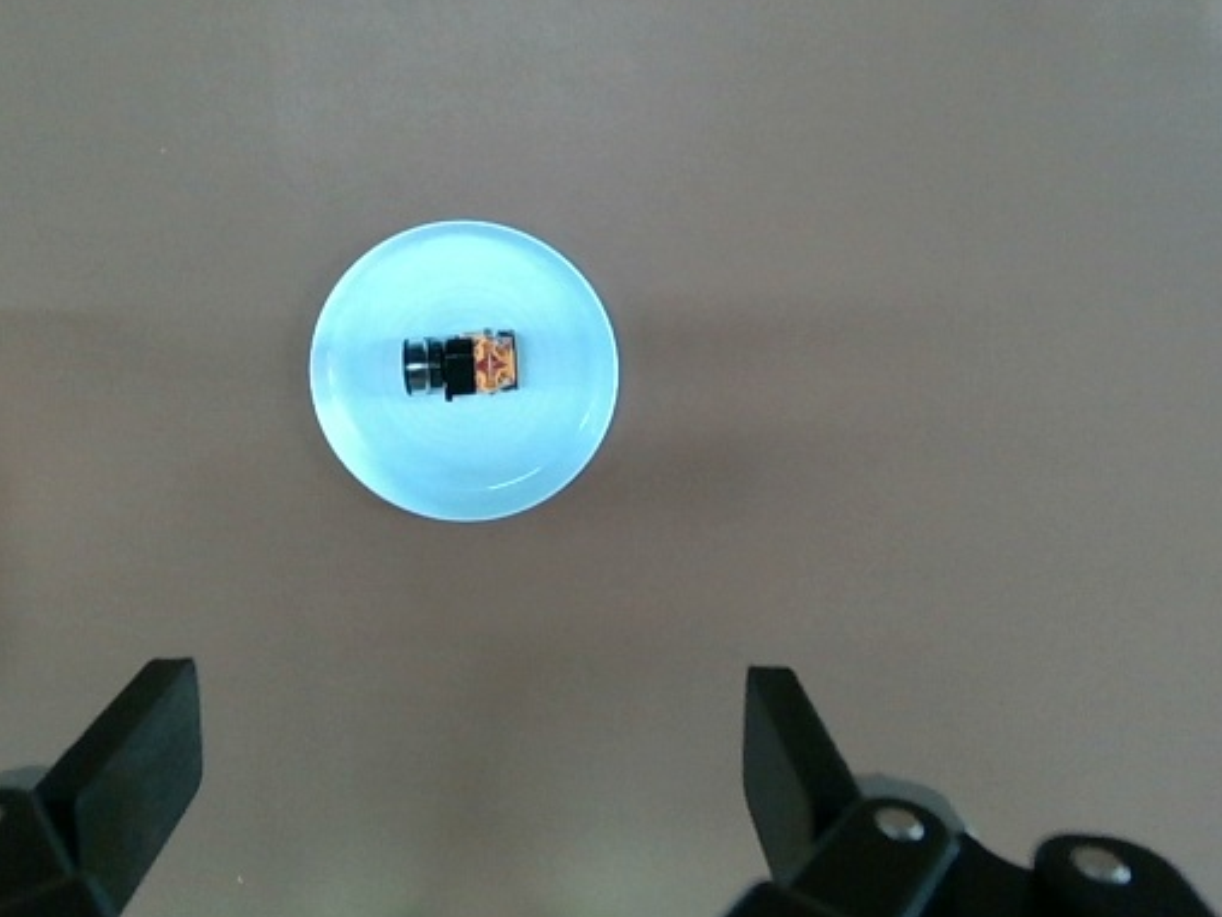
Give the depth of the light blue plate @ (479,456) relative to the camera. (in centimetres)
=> 58.5 centimetres
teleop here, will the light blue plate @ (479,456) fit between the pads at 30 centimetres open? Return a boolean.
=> True
